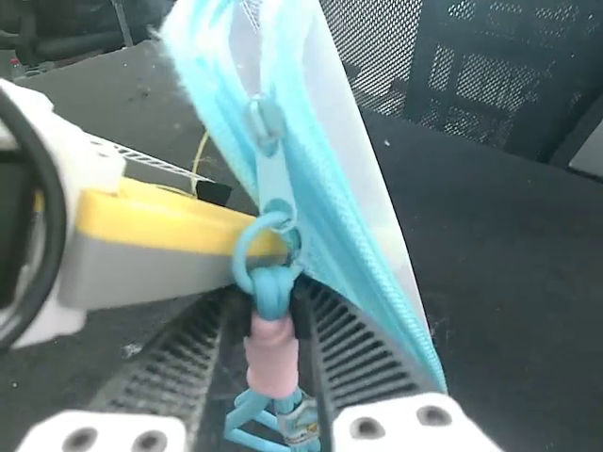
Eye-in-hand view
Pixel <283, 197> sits 11.8 cm from the camera.
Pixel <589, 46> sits 37.4 cm from the camera.
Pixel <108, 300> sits 8.0 cm from the camera.
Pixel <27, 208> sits 7.3 cm from the camera.
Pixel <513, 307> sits 27.2 cm from the camera.
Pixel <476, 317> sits 26.7 cm from the camera.
